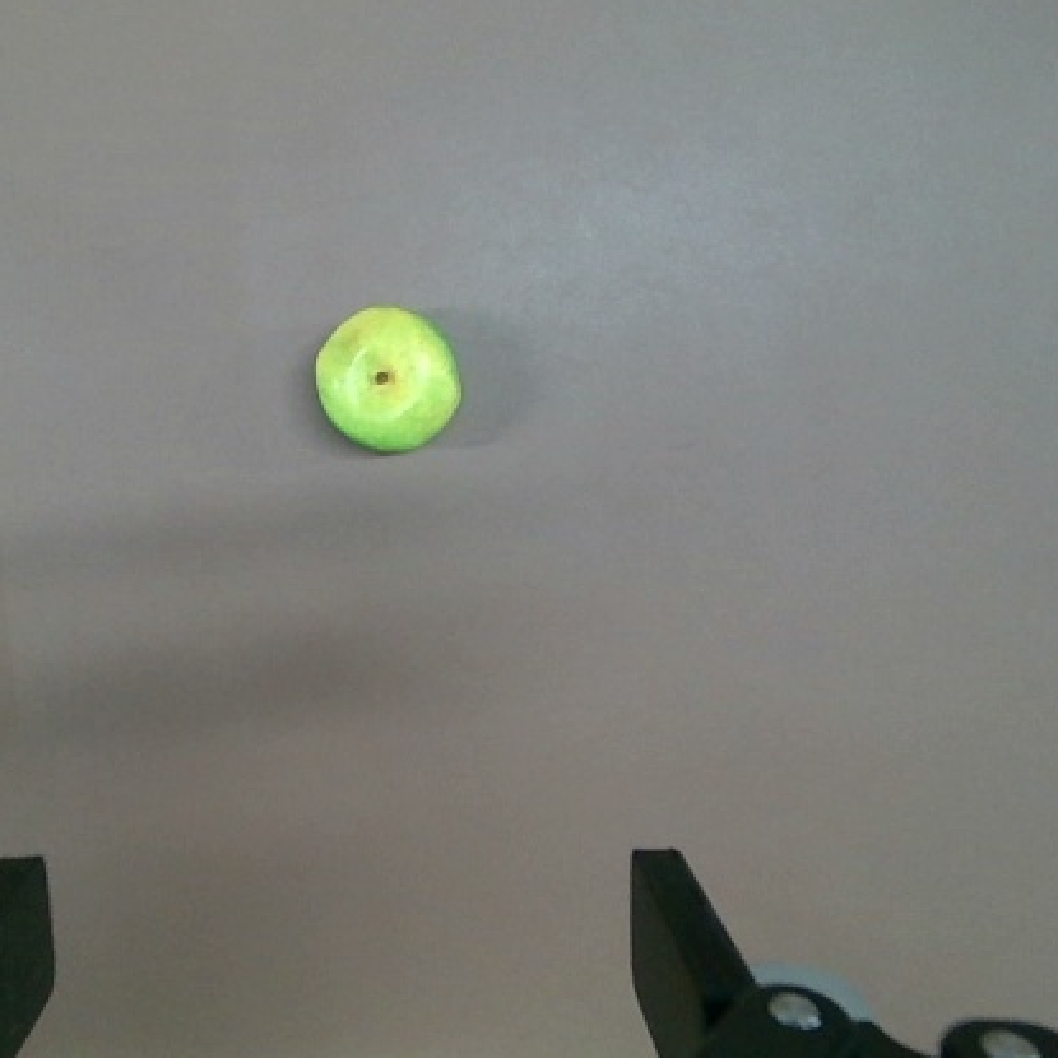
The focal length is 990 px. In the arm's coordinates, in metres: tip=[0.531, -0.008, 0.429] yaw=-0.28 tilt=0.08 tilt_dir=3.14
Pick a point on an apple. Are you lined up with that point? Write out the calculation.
Apple: at (388, 383)
Spot straight below the gripper: (439, 511)
Error right in the picture ≈ -0.023 m
Error up in the picture ≈ 0.076 m
Picture right, in the arm's axes = (cos(yaw), sin(yaw)) = (cos(-0.28), sin(-0.28)) = (0.961, -0.276)
Picture up, in the arm's axes = (-sin(yaw), cos(yaw)) = (0.276, 0.961)
Move = error right × picture right + error up × picture up = -0.023 × (0.961, -0.276) + 0.076 × (0.276, 0.961) = (-0.001, 0.079) m
Target = tip + move = (0.531, -0.008) + (-0.001, 0.079) = (0.530, 0.071) m
Length of the move = √((-0.001)² + 0.079²) = 0.079 m
Lined up (within 0.02 m)? 0.079 ≥ 0.02, so no
